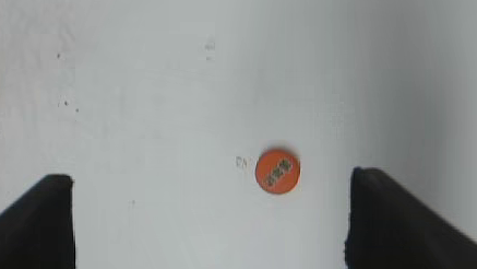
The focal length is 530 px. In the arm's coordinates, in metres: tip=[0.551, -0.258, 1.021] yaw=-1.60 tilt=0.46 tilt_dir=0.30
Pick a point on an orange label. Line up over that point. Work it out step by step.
Orange label: pixel (278, 165)
Spot straight below the gripper: (261, 143)
Error right in the image ≈ 0.012 m
Error up in the image ≈ -0.014 m
Image right, in the arm's axes = (cos(yaw), sin(yaw)) = (cos(-1.60), sin(-1.60)) = (-0.029, -1.000)
Image up, in the arm's axes = (-sin(yaw), cos(yaw)) = (1.000, -0.029)
Move = error right × image right + error up × image up = 0.012 × (-0.029, -1.000) + (-0.014) × (1.000, -0.029) = (-0.014, -0.012) m
Target = tip + move = (0.551, -0.258) + (-0.014, -0.012) = (0.537, -0.270) m
Length of the move = √((-0.014)² + (-0.012)²) = 0.018 m
Lined up to begin with (within 0.02 m)? 0.018 < 0.02, so yes
